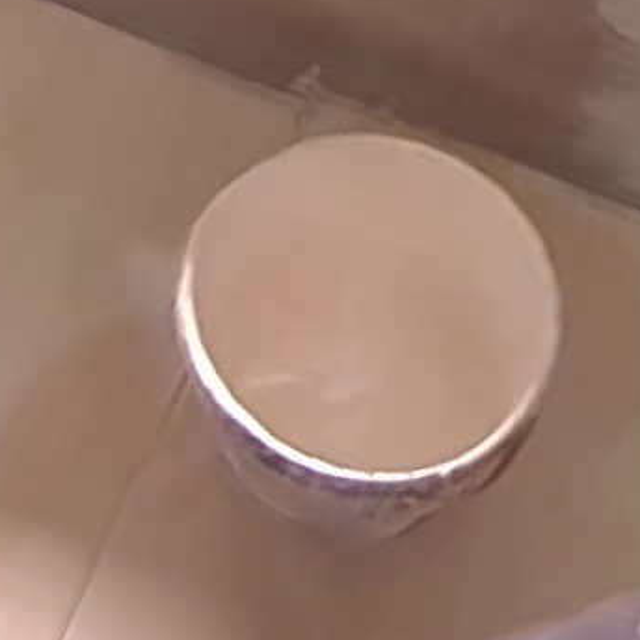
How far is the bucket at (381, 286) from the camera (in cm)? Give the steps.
Endpoints: (368, 133), (368, 542)
True span ≈ 21.0 cm
Span in the image = 542 − 133 = 409 px
Focal length ≈ 1390 px
Distance from the camera = focal length × true span ÷ span in the image = 1390 × 21.0 ÷ 409 = 71.4 cm
